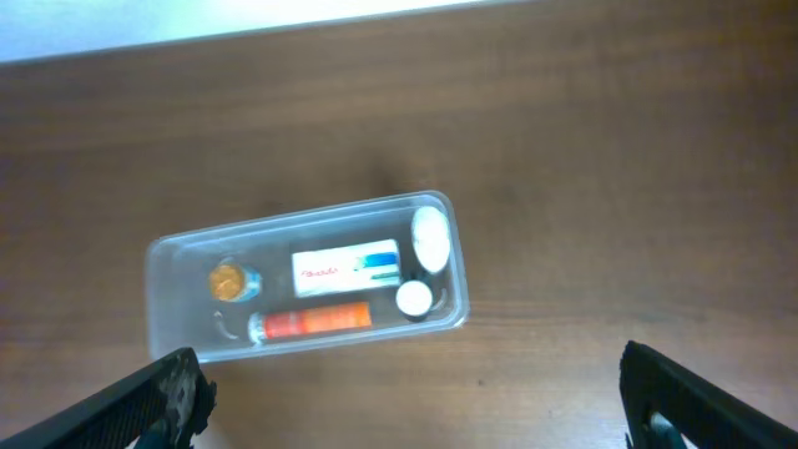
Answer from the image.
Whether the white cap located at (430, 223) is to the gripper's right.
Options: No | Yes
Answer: Yes
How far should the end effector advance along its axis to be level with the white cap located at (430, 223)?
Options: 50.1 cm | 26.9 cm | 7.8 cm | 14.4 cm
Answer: 26.9 cm
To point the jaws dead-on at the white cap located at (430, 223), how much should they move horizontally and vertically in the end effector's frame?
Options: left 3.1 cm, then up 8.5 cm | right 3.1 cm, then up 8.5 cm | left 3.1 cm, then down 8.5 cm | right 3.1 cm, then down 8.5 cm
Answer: right 3.1 cm, then down 8.5 cm
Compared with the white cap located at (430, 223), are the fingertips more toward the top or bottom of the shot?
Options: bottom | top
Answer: bottom
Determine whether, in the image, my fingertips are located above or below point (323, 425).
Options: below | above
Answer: above
